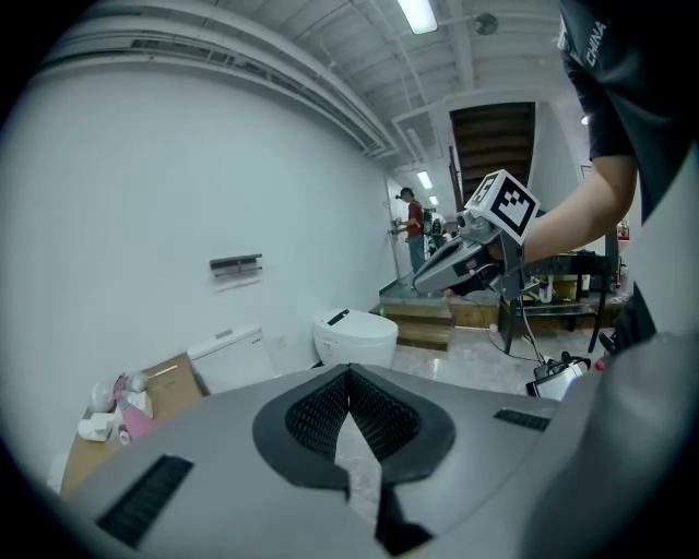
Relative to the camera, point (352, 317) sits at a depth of 1.397 meters.
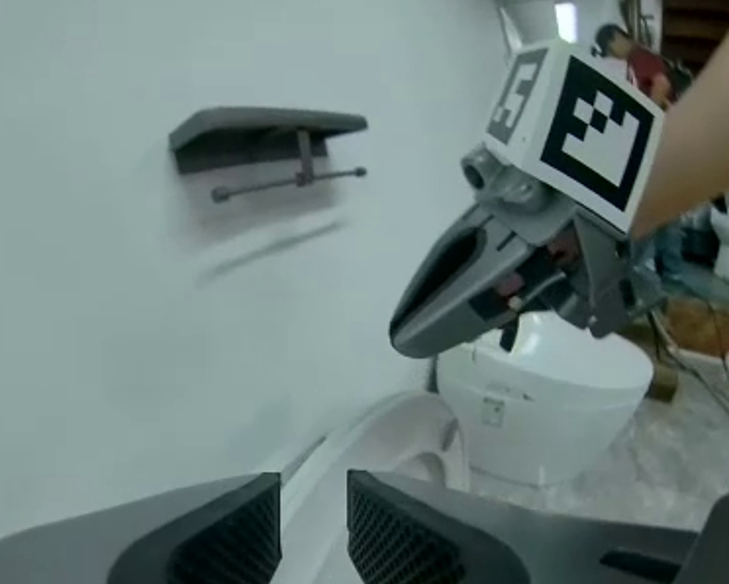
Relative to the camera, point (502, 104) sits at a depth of 0.147 meters.
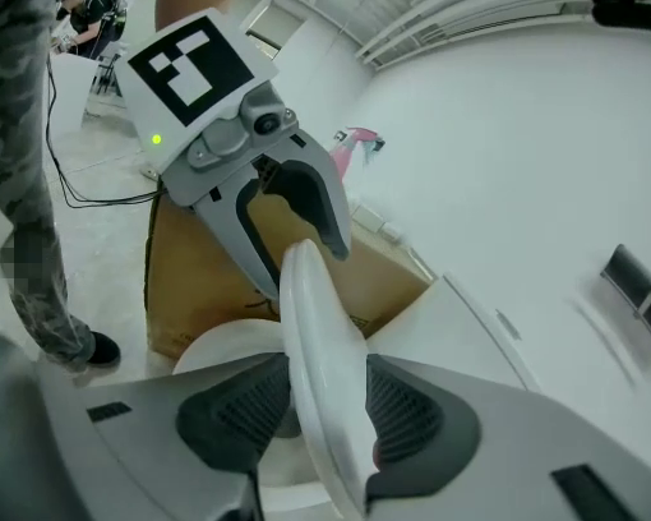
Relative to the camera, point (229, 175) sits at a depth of 0.120 meters.
